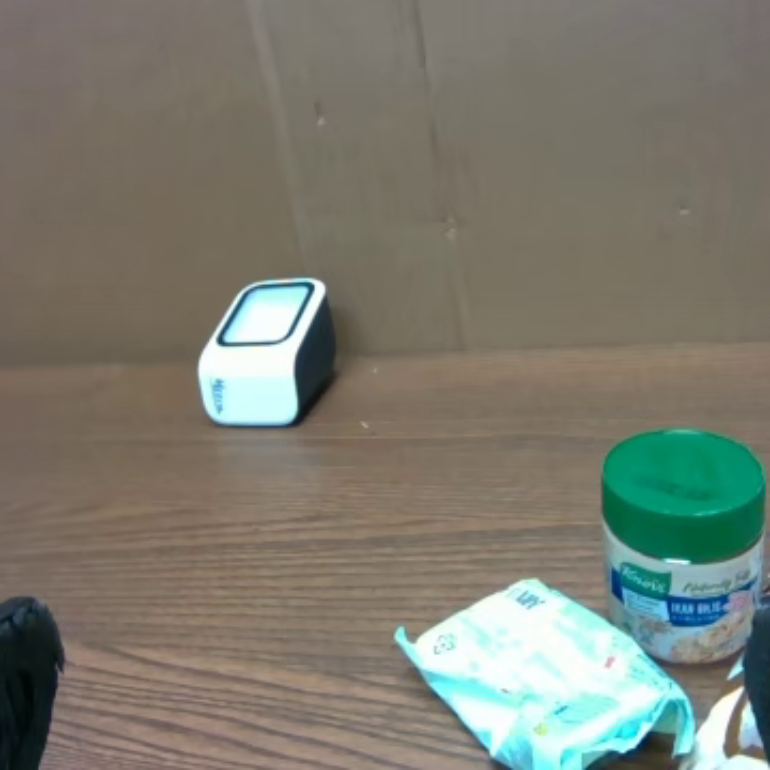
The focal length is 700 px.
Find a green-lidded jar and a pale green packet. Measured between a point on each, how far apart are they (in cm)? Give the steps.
Green-lidded jar: pixel (683, 473), depth: about 29.0 cm
Pale green packet: pixel (544, 676), depth: about 27.9 cm
Gap across the image: about 10.0 cm
Depth gap = 29.0 - 27.9 = 1.1 cm
Distance = sqrt(gap across the image^2 + depth gap^2) = sqrt(10.0^2 + 1.1^2) = 10.1 cm
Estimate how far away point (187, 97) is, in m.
0.62
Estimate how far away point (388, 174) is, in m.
0.60
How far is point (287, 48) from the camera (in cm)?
57.7
